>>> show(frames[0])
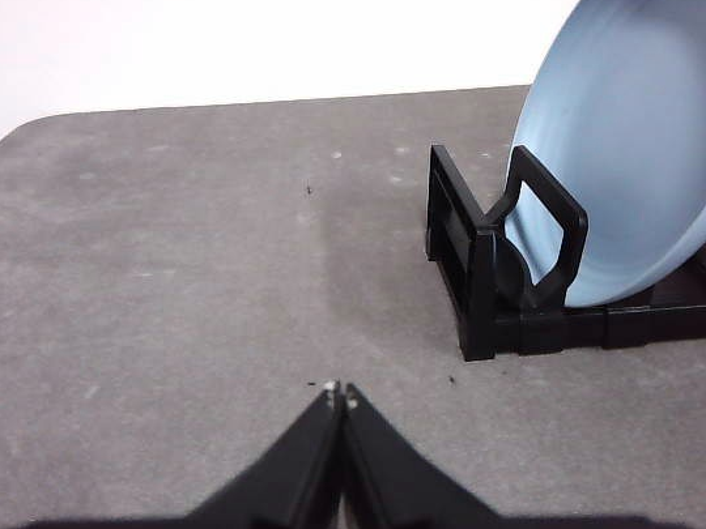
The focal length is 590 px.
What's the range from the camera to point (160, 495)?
approximately 24.9 centimetres

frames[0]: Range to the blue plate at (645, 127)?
approximately 33.0 centimetres

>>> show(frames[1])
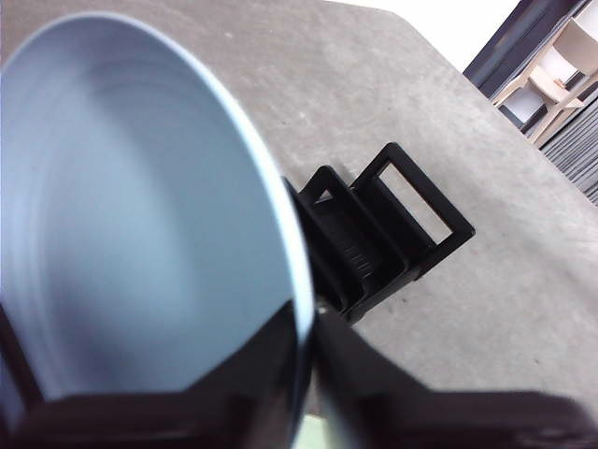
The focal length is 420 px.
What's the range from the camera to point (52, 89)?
approximately 18.9 centimetres

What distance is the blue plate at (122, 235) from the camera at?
approximately 18.3 centimetres

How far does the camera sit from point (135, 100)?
approximately 17.1 centimetres

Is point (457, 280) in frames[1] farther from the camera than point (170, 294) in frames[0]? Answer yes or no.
yes

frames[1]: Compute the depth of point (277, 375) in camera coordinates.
approximately 8.9 centimetres

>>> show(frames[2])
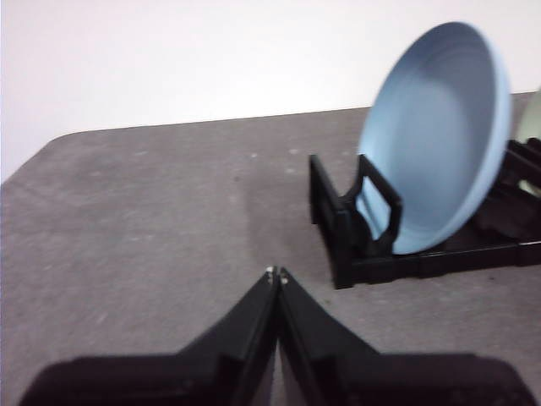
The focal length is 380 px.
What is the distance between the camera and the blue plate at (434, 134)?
approximately 35.3 centimetres

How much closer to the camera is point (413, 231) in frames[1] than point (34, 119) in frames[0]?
32.3 centimetres

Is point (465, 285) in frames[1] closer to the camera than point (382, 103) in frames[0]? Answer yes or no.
yes

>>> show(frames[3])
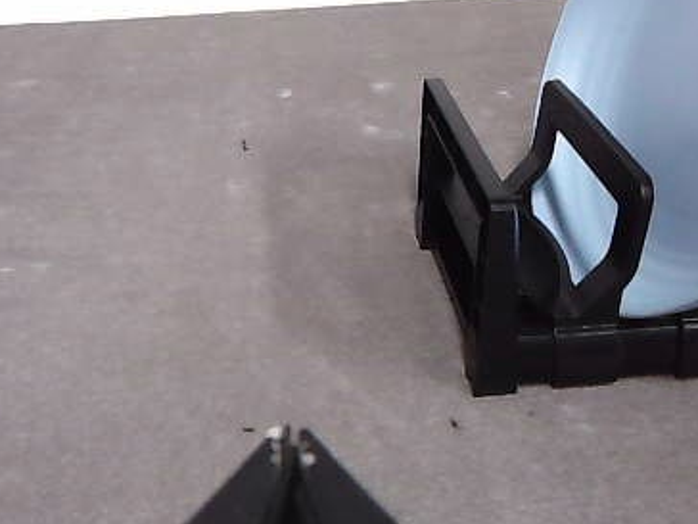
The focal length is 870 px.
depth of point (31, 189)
approximately 46.8 centimetres

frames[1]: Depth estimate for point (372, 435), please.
approximately 6.2 centimetres

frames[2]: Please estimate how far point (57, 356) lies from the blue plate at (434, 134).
approximately 36.2 centimetres

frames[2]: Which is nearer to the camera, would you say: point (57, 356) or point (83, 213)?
point (57, 356)

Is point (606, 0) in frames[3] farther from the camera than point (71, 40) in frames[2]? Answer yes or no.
no

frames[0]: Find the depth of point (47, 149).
approximately 63.3 centimetres

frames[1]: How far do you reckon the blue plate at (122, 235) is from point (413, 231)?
approximately 30.1 centimetres

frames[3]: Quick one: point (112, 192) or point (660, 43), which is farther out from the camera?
point (112, 192)

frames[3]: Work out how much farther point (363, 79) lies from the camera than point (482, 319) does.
approximately 29.3 centimetres

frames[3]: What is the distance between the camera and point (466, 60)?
approximately 62.7 centimetres

